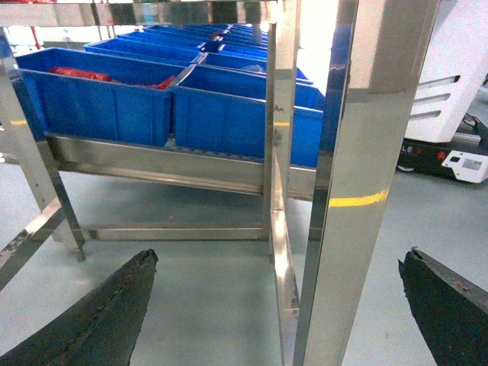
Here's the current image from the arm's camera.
How far to the side of the end effector does the steel rack post at (359, 174) lie? No need to be exact. Use a full sentence.
I need to move sideways to line up with the steel rack post at (359, 174), and the move is 0.06 metres to the right.
What is the projected distance from the fingertips to the steel rack post at (359, 174) along the approach direction? No need to be exact. Use a full sentence.
The gripper's remaining advance to be level with the steel rack post at (359, 174) is 0.09 metres.
